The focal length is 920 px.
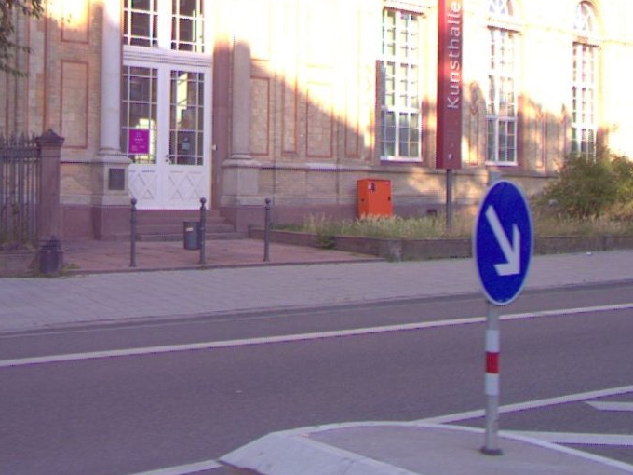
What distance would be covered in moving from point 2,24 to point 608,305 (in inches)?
389

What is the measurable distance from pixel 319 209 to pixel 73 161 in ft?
22.8

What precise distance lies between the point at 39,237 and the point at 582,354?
7.62 m

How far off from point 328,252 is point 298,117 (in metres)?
6.83

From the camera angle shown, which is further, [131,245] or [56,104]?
[56,104]

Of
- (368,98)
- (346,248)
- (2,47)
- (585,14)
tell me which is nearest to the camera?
(2,47)

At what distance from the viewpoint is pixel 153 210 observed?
20.4m

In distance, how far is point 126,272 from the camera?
1339 cm

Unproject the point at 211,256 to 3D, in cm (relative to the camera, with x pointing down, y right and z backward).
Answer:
(32, -176, -1535)

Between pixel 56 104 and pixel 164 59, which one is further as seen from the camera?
pixel 164 59

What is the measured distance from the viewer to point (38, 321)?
9.62 meters

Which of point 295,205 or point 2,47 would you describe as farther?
point 295,205

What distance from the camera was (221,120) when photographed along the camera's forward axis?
2159 centimetres

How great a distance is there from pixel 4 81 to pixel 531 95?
1958 centimetres

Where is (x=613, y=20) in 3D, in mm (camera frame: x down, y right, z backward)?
(-7631, 10392, -35919)

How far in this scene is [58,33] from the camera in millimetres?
18555

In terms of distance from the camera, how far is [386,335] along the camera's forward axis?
968cm

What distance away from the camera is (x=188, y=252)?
15.8 m

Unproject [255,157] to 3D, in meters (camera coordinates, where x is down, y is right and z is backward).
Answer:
(-1.79, -1.46, -21.66)

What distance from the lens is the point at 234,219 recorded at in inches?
835

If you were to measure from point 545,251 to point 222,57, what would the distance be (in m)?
8.05

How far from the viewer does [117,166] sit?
1904 cm

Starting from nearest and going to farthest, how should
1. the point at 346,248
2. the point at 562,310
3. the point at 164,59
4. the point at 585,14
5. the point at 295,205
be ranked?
the point at 562,310, the point at 346,248, the point at 164,59, the point at 295,205, the point at 585,14
